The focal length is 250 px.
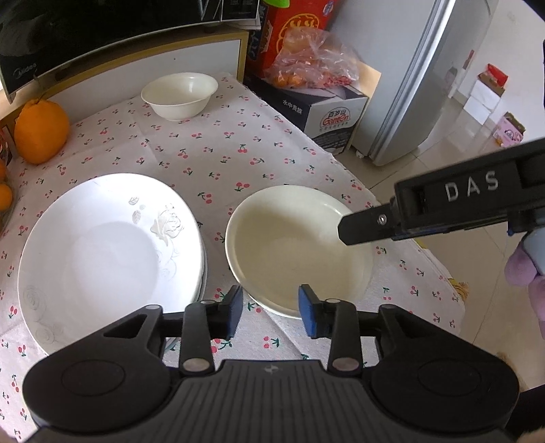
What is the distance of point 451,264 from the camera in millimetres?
677

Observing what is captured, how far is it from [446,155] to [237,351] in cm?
136.8

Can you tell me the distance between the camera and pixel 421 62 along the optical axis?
18.15 inches

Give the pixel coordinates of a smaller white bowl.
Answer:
[178, 93]

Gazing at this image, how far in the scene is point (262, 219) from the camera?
19.2 centimetres

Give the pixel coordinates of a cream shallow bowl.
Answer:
(292, 246)

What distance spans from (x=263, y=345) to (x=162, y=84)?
1.240ft

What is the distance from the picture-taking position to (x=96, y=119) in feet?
1.01

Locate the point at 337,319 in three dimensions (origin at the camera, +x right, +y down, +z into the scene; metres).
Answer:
(0.024, 0.032, 0.086)

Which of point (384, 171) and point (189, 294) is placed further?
point (384, 171)

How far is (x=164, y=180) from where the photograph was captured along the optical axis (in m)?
0.26

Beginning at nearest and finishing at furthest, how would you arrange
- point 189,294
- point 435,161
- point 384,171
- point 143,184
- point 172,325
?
point 172,325 → point 189,294 → point 143,184 → point 384,171 → point 435,161

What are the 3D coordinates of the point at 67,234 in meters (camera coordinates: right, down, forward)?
(-0.192, 0.003, 0.183)

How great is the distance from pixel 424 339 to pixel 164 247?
0.19 m

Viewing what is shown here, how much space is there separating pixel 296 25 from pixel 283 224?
61.7cm

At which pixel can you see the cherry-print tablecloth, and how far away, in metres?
(221, 153), 0.296 metres

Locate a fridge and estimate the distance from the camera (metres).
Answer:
(426, 86), 0.531 metres

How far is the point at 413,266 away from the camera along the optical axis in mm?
243

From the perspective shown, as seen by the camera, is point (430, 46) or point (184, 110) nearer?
point (184, 110)

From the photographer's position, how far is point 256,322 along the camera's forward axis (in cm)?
19.5

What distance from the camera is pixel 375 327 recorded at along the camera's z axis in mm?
87
